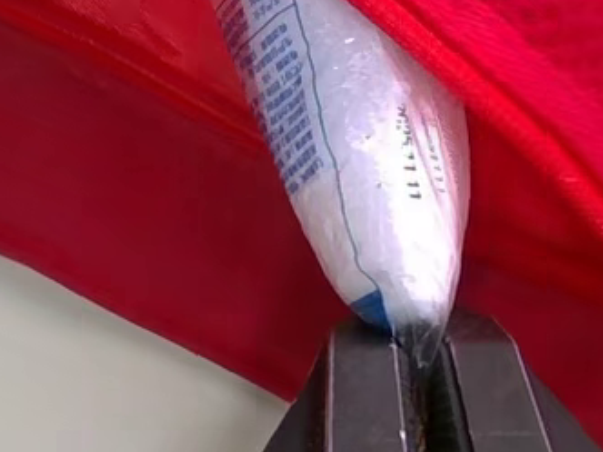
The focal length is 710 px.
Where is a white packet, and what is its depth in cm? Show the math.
Position in the image: (353, 158)
Edges: (261, 127), (418, 63)
Size in the image = √((418 - 261)² + (127 - 63)²) = 170 px
Physical size ≈ 2.1 cm
Distance = focal length · physical size / size in the image = 710 · 2.1 / 170 = 8.8 cm
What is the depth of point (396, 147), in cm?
8.2
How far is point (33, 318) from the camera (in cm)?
10.5
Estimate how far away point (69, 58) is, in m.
0.113
